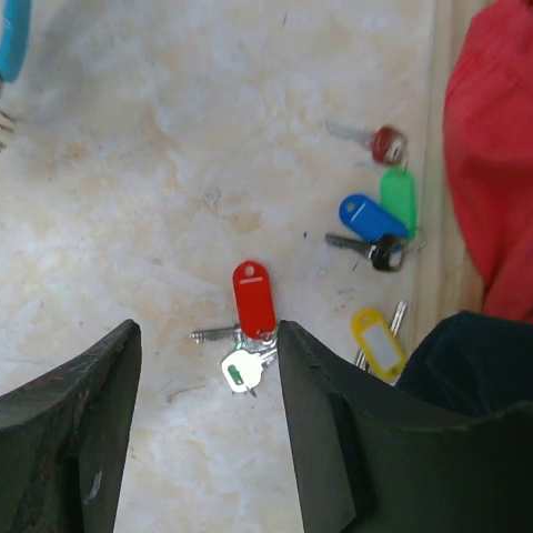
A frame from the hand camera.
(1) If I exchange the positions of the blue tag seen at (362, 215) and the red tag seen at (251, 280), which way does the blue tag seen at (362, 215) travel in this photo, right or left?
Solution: left
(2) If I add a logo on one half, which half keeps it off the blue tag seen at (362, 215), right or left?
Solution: left
